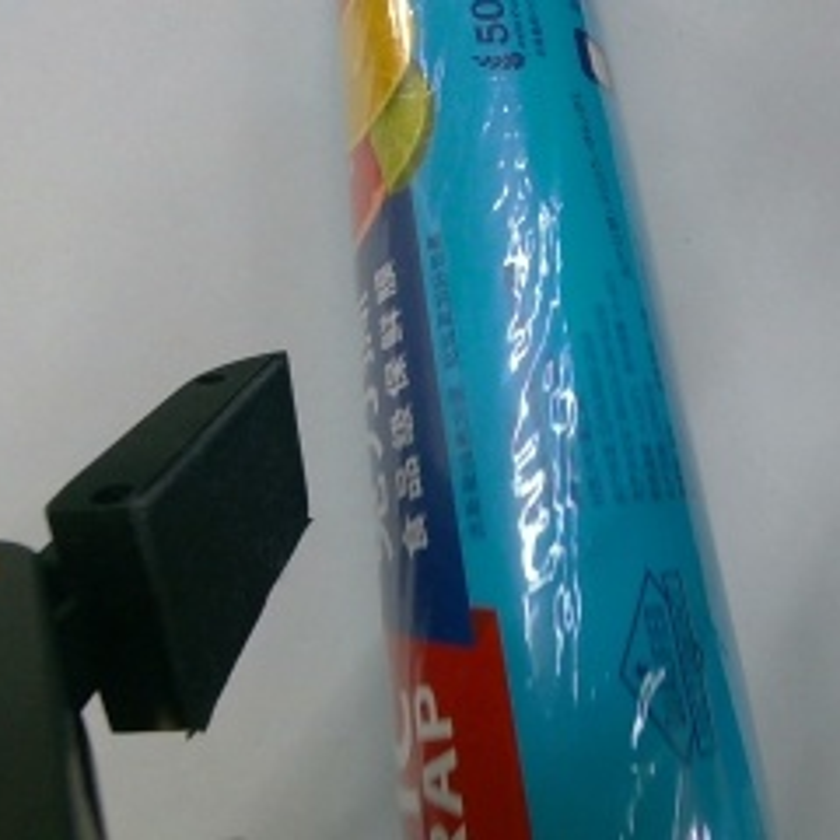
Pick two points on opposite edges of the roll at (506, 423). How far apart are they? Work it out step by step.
Real size ≈ 5.0 cm
Edges: (371, 436), (671, 409)
Apparent size = sqrt((671 - 371)^2 + (436 - 409)^2) = 301 px
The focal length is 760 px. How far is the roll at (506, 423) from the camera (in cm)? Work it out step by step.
Depth = focal length * real size / apparent size = 760 * 5.0 / 301 = 12.6 cm
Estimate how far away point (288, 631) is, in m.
0.16
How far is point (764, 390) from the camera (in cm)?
18.0
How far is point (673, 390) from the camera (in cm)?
12.9
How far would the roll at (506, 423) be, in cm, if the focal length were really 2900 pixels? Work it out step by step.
Depth = focal length * real size / apparent size = 2900 * 5.0 / 301 = 48.2 cm
